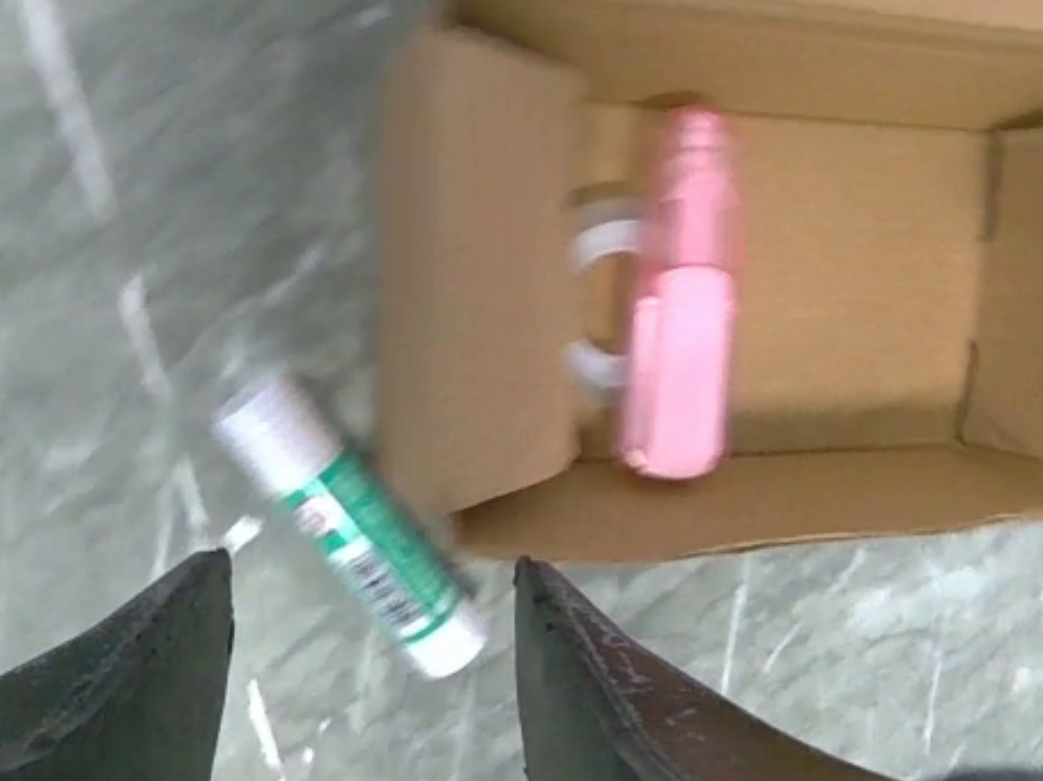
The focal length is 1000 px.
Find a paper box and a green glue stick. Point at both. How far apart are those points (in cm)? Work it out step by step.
Paper box: pixel (933, 44), depth ≈ 21.8 cm
Green glue stick: pixel (283, 442), depth ≈ 21.7 cm
Offset in the image plane ≈ 16.9 cm
Depth offset = 21.8 - 21.7 = 0.1 cm
Distance = √(offset in the image plane² + depth offset²) = √(16.9² + 0.1²) = 16.9 cm
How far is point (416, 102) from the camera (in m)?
0.19
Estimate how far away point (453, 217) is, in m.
0.18
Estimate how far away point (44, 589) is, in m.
0.23
